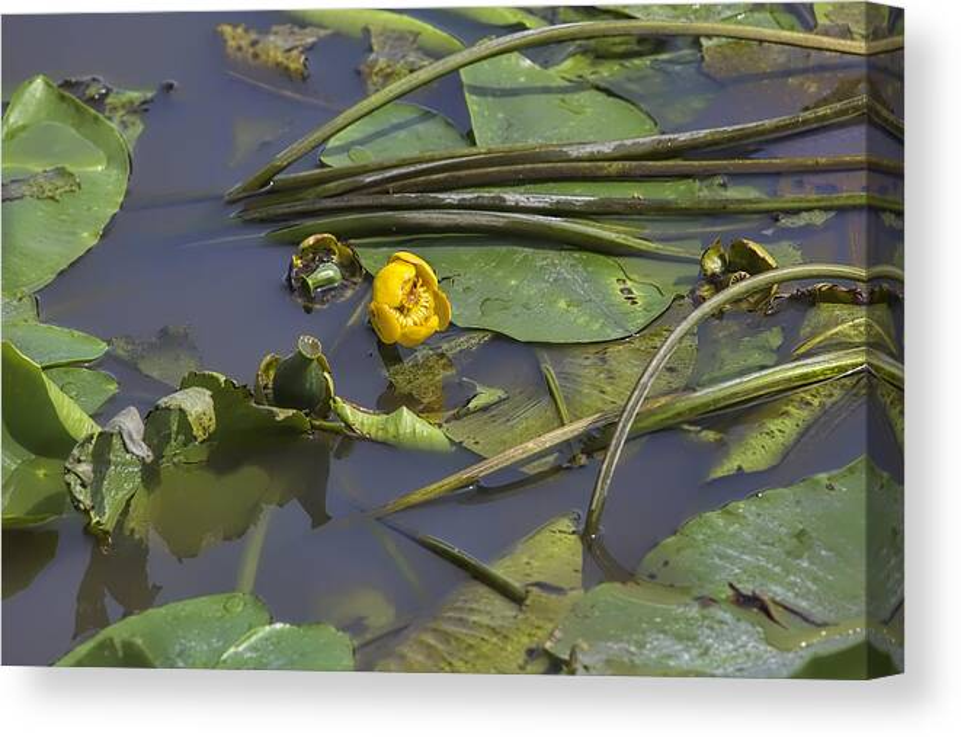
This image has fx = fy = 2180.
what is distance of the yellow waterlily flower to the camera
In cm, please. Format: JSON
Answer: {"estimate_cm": 110.8}
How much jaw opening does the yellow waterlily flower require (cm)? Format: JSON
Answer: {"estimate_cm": 4.8}
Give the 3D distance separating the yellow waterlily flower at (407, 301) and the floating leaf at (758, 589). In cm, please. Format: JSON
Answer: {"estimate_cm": 22.8}
